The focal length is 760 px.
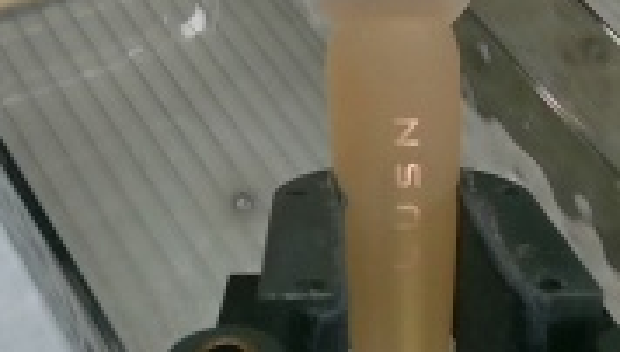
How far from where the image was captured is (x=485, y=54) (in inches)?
9.78

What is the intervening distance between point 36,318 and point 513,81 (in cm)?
17.1

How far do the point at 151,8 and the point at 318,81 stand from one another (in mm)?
77

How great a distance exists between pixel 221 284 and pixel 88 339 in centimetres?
6.9

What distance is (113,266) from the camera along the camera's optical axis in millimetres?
257

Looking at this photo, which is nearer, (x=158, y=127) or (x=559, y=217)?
(x=559, y=217)

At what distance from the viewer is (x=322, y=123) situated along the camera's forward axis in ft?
1.003

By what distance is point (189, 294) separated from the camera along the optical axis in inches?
10.10

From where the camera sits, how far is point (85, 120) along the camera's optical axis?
0.285 m

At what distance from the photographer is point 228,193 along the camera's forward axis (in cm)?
28.0

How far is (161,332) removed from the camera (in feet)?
0.814

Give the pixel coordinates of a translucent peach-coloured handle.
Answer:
(398, 221)

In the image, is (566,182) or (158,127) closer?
(566,182)

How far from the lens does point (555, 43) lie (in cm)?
27.6

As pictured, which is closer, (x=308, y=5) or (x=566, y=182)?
(x=566, y=182)

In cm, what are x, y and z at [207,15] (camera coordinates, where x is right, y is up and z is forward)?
(-4.3, 6.8, 32.4)

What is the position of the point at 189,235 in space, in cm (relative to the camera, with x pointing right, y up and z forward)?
(-4.2, -2.1, 26.9)

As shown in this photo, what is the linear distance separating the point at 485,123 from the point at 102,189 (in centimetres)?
13.7
